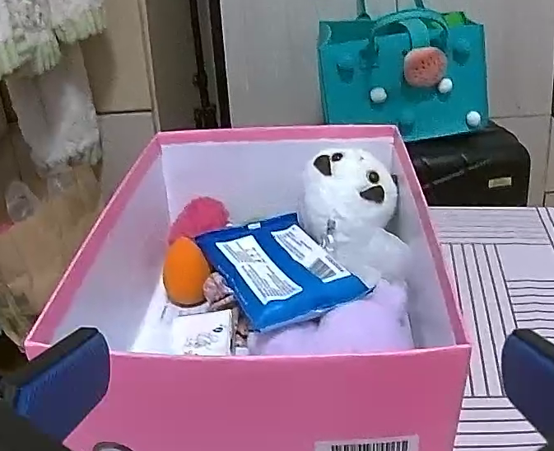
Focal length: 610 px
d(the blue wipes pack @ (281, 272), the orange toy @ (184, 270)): 81 mm
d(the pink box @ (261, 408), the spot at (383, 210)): 234 mm
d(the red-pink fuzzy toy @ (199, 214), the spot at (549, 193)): 1084 mm
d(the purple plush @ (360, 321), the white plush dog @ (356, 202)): 113 mm
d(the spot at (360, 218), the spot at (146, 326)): 179 mm
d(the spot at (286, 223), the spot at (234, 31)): 762 mm
